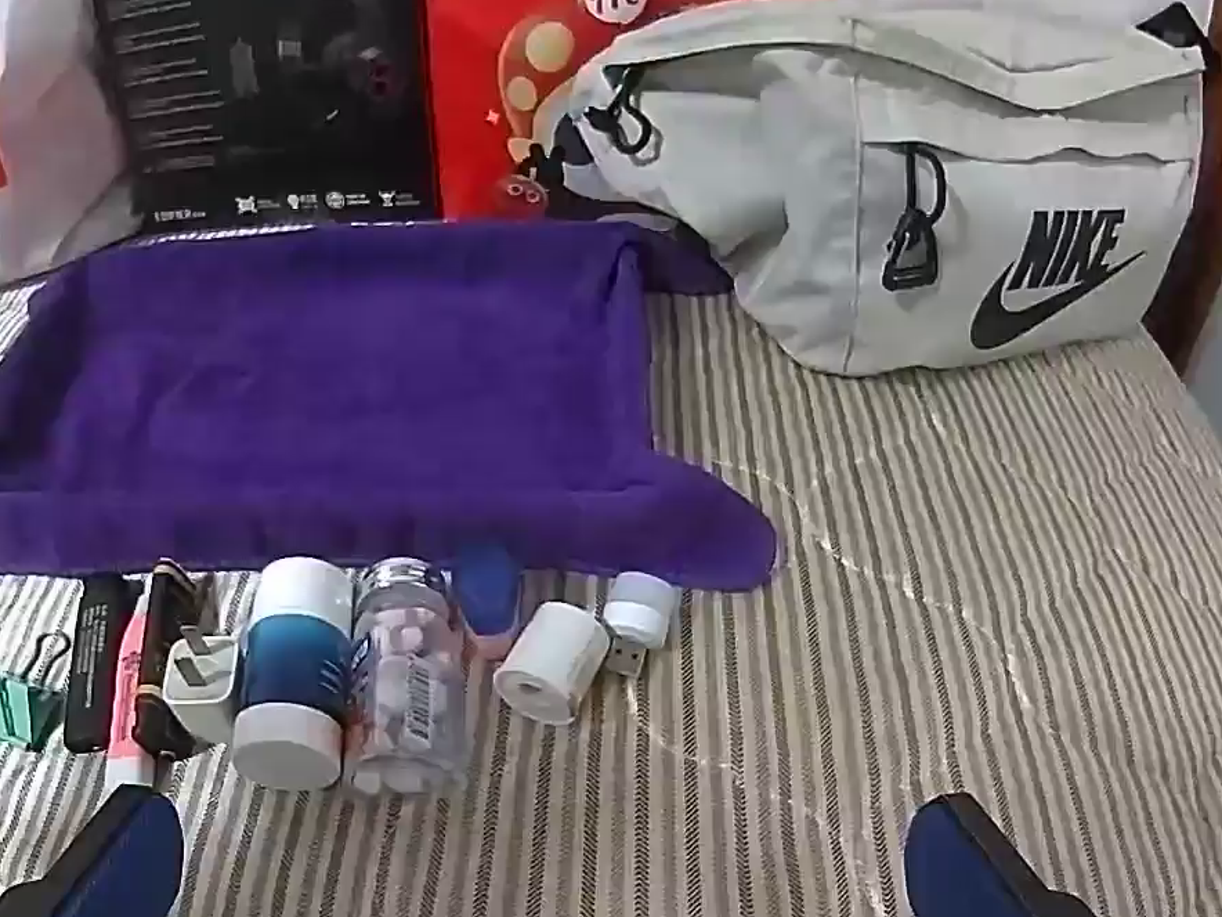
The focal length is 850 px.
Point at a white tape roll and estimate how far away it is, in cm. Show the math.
Location: (546, 672)
Endpoints: (525, 714), (580, 609)
Size in the image = sqrt((580 - 525)^2 + (714 - 609)^2) = 119 px
True size: about 4.0 cm
Distance = focal length * true size / size in the image = 850 * 4.0 / 119 = 28.6 cm
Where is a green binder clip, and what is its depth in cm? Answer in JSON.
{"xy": [17, 710], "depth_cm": 27.4}
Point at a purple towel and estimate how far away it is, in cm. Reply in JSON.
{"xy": [332, 392], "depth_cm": 39.4}
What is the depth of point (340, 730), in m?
0.260
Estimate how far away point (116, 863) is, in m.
0.086
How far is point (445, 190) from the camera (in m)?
0.488
